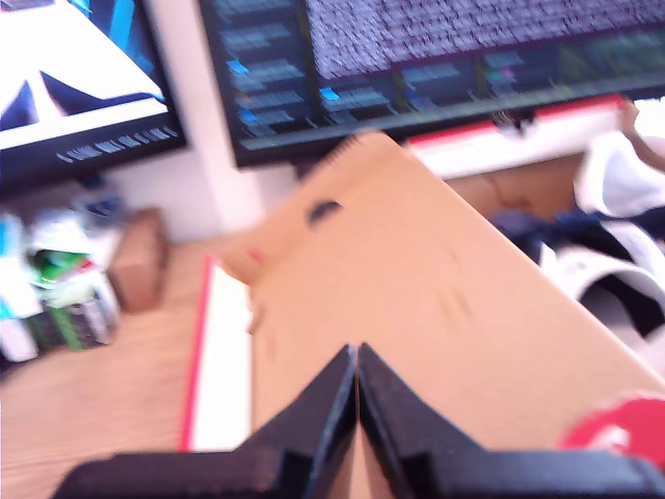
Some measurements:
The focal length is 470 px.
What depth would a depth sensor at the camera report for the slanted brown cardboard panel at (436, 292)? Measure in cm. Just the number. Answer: 26.8
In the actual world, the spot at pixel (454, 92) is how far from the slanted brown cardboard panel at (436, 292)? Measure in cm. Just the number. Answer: 26.7
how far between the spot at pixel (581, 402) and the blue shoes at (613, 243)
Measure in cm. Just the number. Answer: 16.4
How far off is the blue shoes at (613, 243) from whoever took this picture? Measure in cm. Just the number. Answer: 30.2
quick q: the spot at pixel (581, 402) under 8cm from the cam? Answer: no
